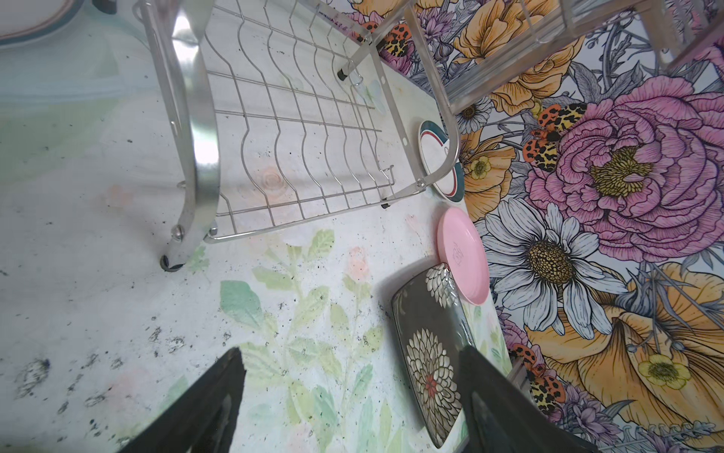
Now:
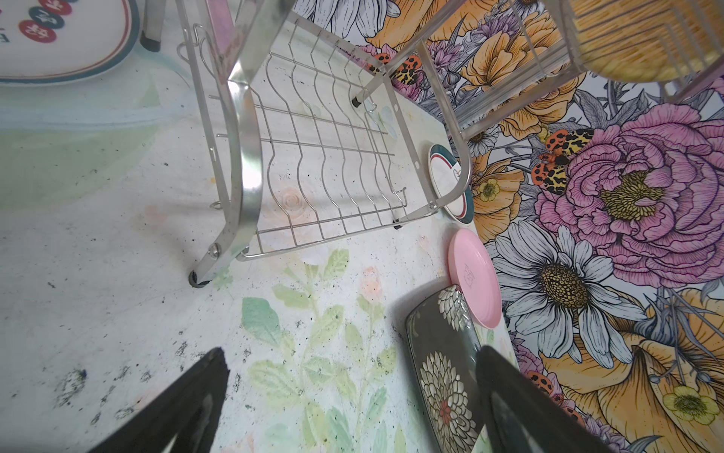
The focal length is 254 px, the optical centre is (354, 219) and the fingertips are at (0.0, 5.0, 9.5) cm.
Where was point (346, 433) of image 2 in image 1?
[331, 409]
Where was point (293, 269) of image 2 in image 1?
[275, 250]
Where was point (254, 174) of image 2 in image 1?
[210, 147]
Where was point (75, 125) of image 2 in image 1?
[20, 97]
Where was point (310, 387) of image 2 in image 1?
[294, 367]
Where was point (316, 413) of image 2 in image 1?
[301, 392]
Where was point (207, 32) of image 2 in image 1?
out of view
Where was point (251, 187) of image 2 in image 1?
[206, 163]
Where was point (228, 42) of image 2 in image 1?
out of view
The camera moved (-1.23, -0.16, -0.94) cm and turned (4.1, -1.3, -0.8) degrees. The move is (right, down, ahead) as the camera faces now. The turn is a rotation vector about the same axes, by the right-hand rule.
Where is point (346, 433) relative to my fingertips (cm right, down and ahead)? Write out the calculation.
Same point in image 1: (331, 409)
Lens distortion: small
Without the rotation = (331, 409) rotated by (-4.1, 1.3, 0.8) degrees = (333, 438)
Parallax in x = 333 - 346 = -13 px
Pixels from centre = 333 - 354 = -21 px
Depth = (focal length * move right - pixels from centre * move ahead) / parallax = (254 * (-1.23) - (-21) * (-0.94)) / (-13) = (-312.42 - 19.74) / (-13) = -332.16 / (-13) = 25.6 cm
Right of the camera ≈ -0.8 cm
Down from the camera ≈ 20.3 cm
From the fingertips = (right, down, depth) - fingertips = (-0.8, 20.3, 25.6) - (0.0, 5.0, 9.5) = (-0.8, 15.3, 16.1) cm
Would the fingertips close on that exact spot? no
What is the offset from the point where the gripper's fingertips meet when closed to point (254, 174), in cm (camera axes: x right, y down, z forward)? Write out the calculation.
Same point in image 1: (210, 147)
Lens distortion: small
Without the rotation = (210, 147) rotated by (-4.1, 1.3, 0.8) degrees = (221, 165)
Parallax in x = 221 - 254 = -33 px
Pixels from centre = 221 - 354 = -133 px
Depth = (focal length * move right - pixels from centre * move ahead) / parallax = (254 * (-1.23) - (-133) * (-0.94)) / (-33) = (-312.42 - 125.02) / (-33) = -437.44 / (-33) = 13.3 cm
Right of the camera = (x - centre x) * depth / focal length = (254 - 354) * 13.3 / 254 = -5.2 cm
Down from the camera = (y - centre y) * depth / focal length = (174 - 219) * 13.3 / 254 = -2.4 cm
From the fingertips = (right, down, depth) - fingertips = (-5.2, -2.4, 13.3) - (0.0, 5.0, 9.5) = (-5.2, -7.4, 3.8) cm
Would the fingertips close on that exact spot? no
